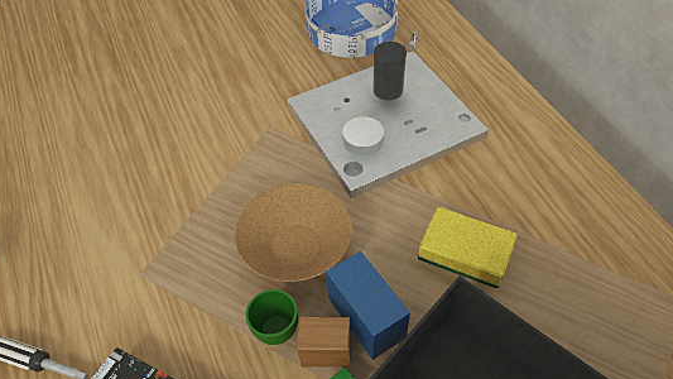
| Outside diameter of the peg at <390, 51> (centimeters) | 4.3cm |
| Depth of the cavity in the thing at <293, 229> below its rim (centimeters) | 3.2cm |
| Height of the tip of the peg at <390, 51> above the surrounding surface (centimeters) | 6.5cm |
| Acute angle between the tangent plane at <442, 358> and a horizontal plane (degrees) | 0 deg |
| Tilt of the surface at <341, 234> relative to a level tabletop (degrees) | 42 deg |
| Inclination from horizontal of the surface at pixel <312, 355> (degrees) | 89 deg |
